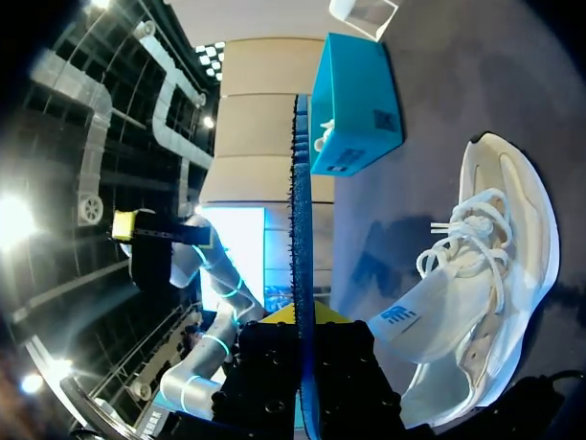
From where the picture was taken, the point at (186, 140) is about 5.15 m away.
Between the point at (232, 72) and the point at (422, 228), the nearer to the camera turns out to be the point at (422, 228).
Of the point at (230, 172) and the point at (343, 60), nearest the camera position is the point at (343, 60).
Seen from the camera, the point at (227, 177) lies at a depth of 2.07 m.
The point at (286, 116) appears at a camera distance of 2.15 m.
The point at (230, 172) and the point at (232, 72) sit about 1.30 m from each other.
